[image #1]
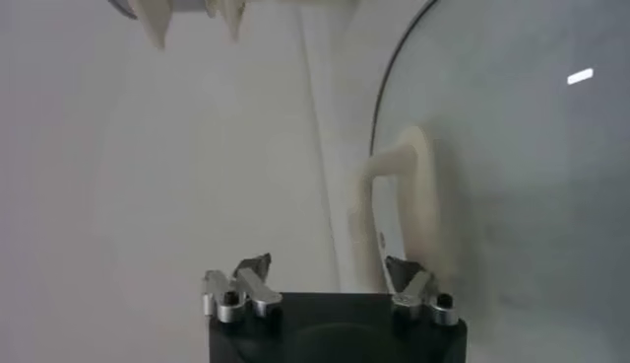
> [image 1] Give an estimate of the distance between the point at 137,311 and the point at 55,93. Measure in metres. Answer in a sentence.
The distance is about 0.359 m.
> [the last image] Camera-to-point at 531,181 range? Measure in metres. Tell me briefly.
About 0.153 m from the camera.
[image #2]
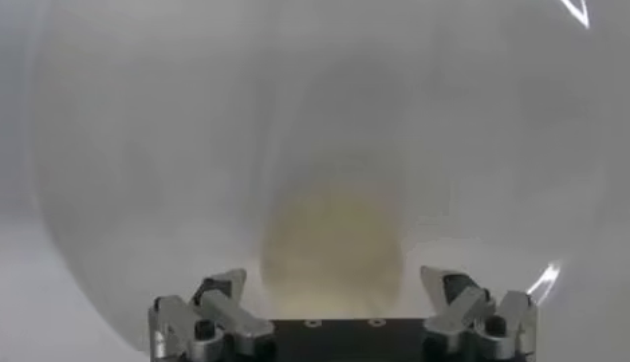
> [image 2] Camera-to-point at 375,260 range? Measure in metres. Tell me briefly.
Estimated at 0.255 m.
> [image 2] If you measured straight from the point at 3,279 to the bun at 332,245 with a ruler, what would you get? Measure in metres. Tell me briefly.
Somewhere around 0.170 m.
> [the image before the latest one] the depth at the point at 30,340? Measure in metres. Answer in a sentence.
It's roughly 0.462 m from the lens.
